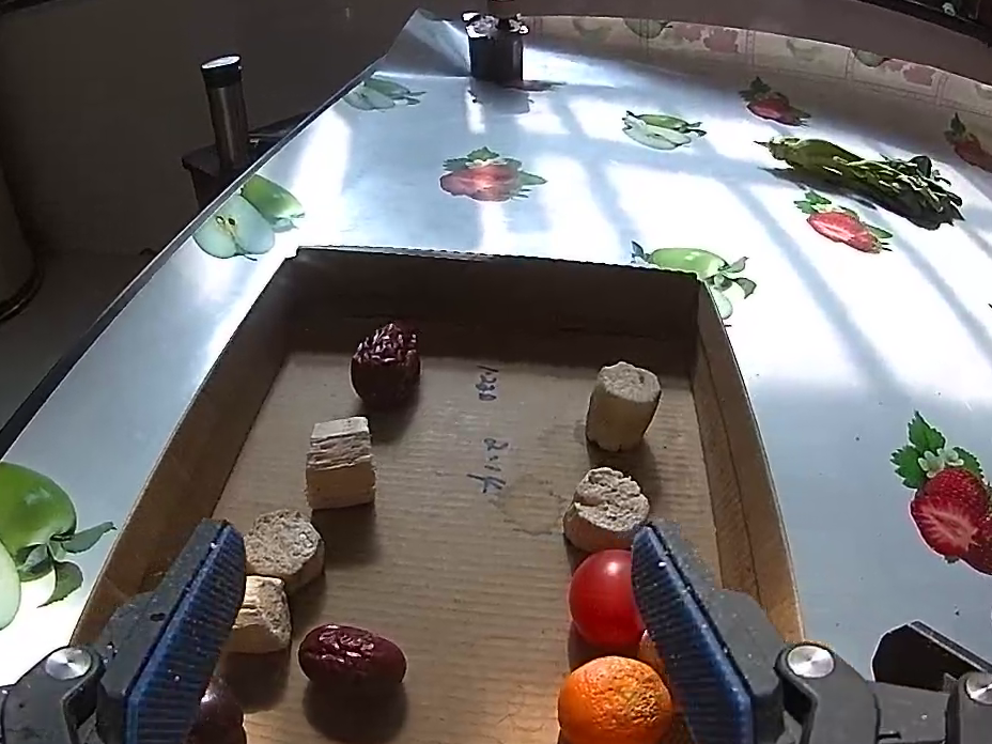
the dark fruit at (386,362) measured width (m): 0.029
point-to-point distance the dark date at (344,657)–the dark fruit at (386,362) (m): 0.124
